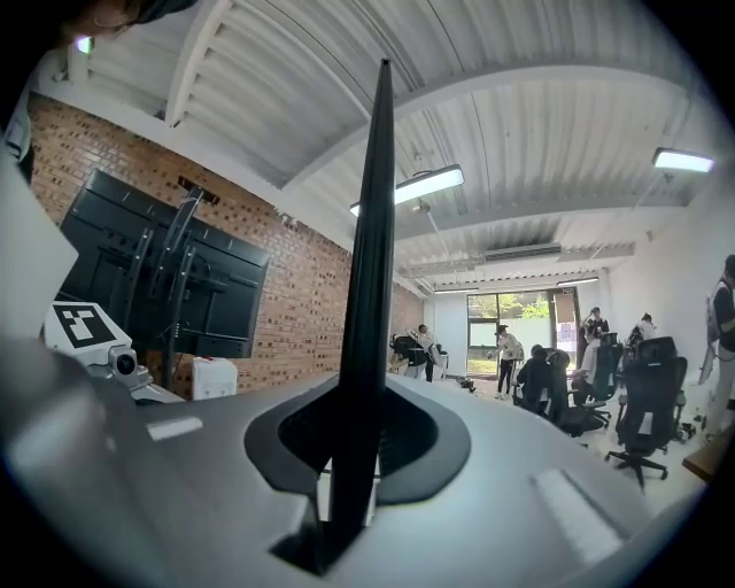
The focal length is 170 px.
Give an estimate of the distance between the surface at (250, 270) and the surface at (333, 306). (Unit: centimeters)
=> 136
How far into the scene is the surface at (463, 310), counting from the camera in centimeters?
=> 410
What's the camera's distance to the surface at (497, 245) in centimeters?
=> 256
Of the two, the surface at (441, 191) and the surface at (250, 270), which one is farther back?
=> surface at (441, 191)
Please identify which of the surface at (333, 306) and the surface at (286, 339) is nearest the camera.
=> surface at (286, 339)
